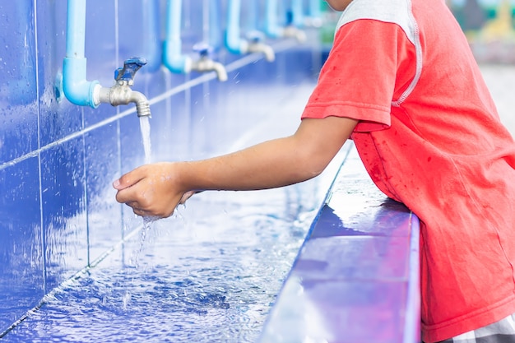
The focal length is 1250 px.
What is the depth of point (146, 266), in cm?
187.7
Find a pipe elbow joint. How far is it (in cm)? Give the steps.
Position in the image: (78, 83)
Opposite edges: (67, 57), (93, 108)
Apparent span = √((93 - 67)² + (108 - 57)²) = 57 px
Actual span ≈ 7.7 cm
Distance = focal length × actual span / apparent span = 1250 × 7.7 / 57 = 168.9 cm
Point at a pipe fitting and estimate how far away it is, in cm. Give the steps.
Position in the image: (123, 98)
Opposite edges: (95, 89), (150, 106)
Apparent span = √((150 - 95)² + (106 - 89)²) = 58 px
Actual span ≈ 7.9 cm
Distance = focal length × actual span / apparent span = 1250 × 7.9 / 58 = 170.3 cm
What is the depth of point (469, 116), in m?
1.510
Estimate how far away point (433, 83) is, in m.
1.485
